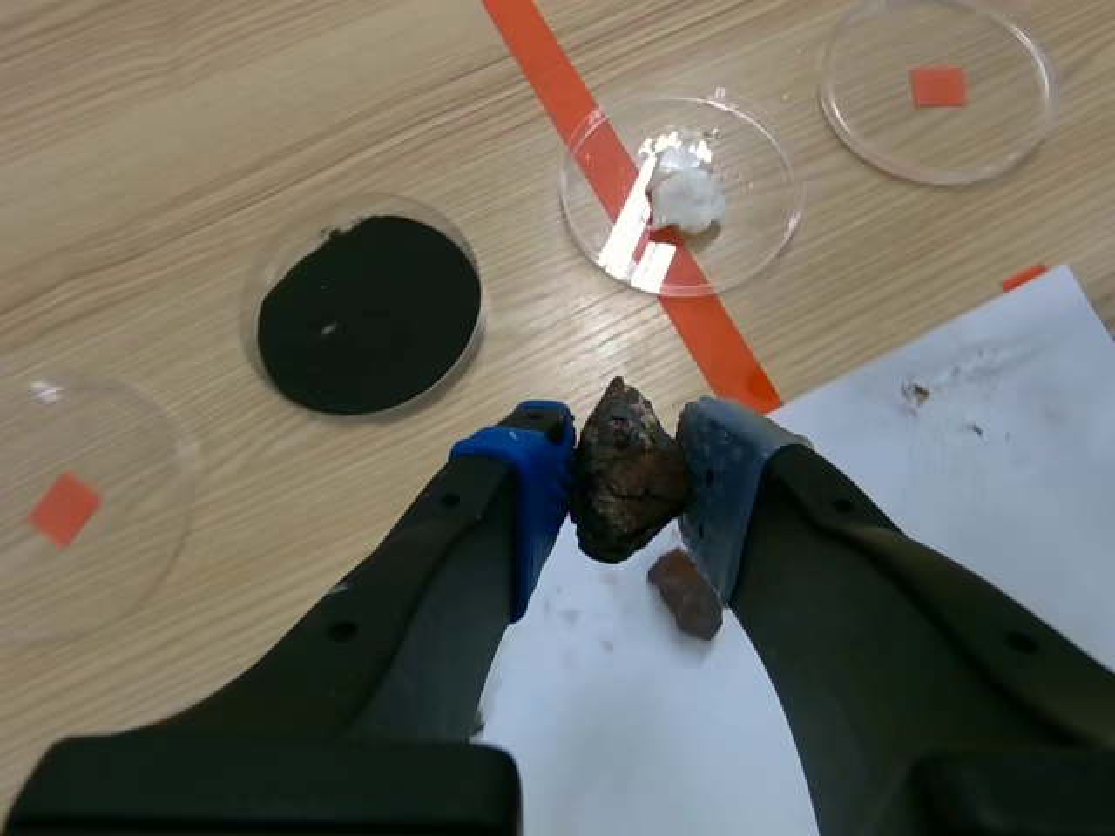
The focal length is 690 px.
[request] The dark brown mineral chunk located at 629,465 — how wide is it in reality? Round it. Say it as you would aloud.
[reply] Three centimetres
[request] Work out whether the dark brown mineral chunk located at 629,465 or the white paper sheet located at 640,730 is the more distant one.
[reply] The white paper sheet
